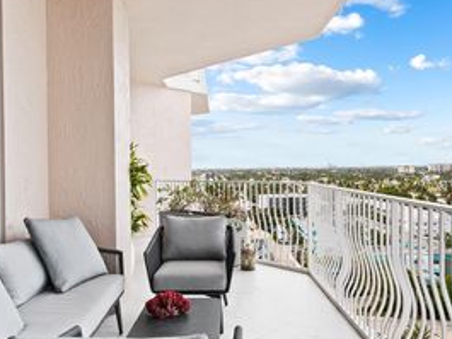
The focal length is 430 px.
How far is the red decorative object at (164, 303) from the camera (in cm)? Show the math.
Edges: (145, 309), (189, 302)
Real size ~ 27.2 cm
Apparent size = sqrt((189 - 145)**2 + (309 - 302)**2) = 45 px
Depth = focal length * real size / apparent size = 430 * 27.2 / 45 = 259.9 cm
